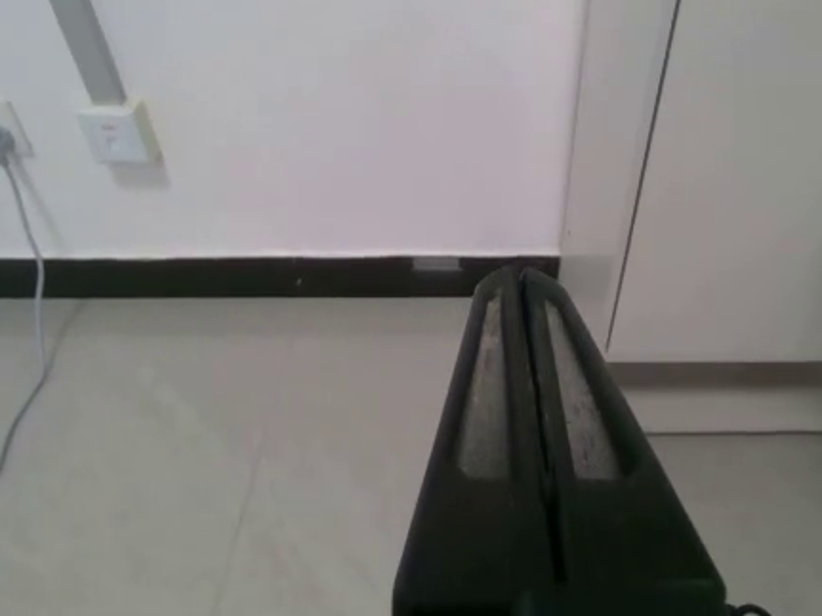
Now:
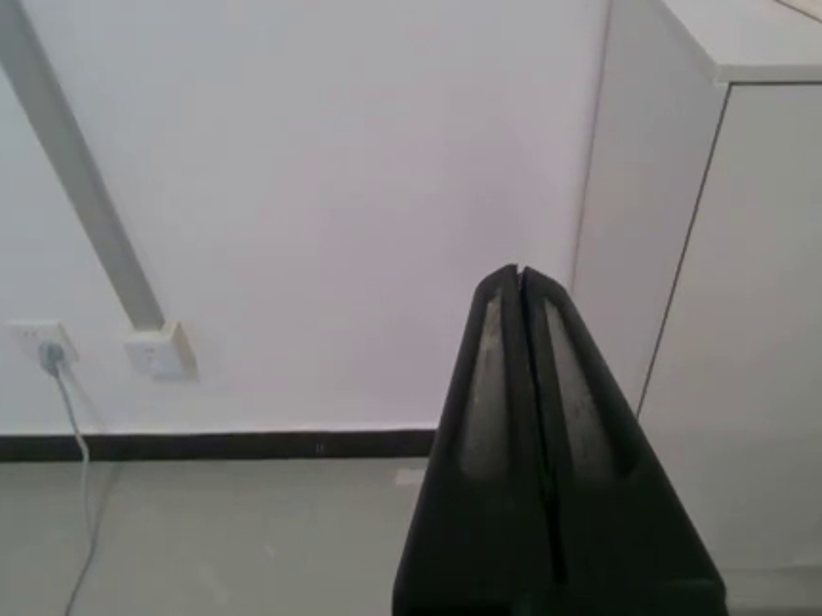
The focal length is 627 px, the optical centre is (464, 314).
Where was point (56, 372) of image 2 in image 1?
[6, 165]
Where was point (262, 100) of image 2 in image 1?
out of view
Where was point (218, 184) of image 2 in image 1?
out of view
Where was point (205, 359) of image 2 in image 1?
[171, 153]
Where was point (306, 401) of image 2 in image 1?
[284, 216]
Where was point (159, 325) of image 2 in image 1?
[120, 99]
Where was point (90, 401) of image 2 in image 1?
[48, 214]
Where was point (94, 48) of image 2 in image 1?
out of view
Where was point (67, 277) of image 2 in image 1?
[16, 31]
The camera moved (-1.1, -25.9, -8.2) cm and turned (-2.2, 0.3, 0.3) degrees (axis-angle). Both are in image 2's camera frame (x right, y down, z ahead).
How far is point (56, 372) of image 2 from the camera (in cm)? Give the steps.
Match in image 1: (6, 165)
Lens distortion: small
Without the rotation = (6, 165) rotated by (2.2, -0.3, -0.3) degrees = (-4, 141)
Parallax in y = 141 - 372 = -231 px
Pixels from centre = 141 - 314 = -173 px
Depth = (focal length * move down - pixels from centre * move ahead) / parallax = (627 * (-25.9) - (-173) * (-8.2)) / (-231) = (-16239.3 - 1418.6) / (-231) = -17657.9 / (-231) = 76.4 cm
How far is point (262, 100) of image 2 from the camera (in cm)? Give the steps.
Match in image 1: out of view, so can't triangulate
Estimated depth: about 55.6 cm
